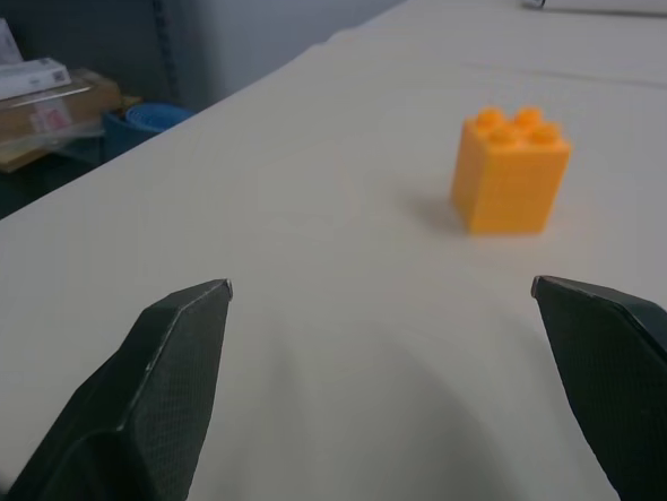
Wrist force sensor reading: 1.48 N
Q: What is the depth value of point (x=556, y=164)?
A: around 16.6 cm
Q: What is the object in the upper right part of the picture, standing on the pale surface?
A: It is an orange toy building block with round studs on top.
Q: How far from the camera would you say point (x=473, y=166) is?
A: around 18.2 cm
Q: What's the depth to the orange-yellow cube at (x=511, y=171)?
A: around 16.9 cm
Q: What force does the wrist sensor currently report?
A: The wrist force sensor reports 1.48 N.
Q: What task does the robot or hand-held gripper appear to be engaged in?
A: The gripper, which is open, appears to be approaching an object on the table in order to pick it up.
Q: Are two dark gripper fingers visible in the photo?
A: Yes, both are visible.
Q: Which of point (x=606, y=365) and point (x=546, y=195) is the camera farther from?
A: point (x=546, y=195)
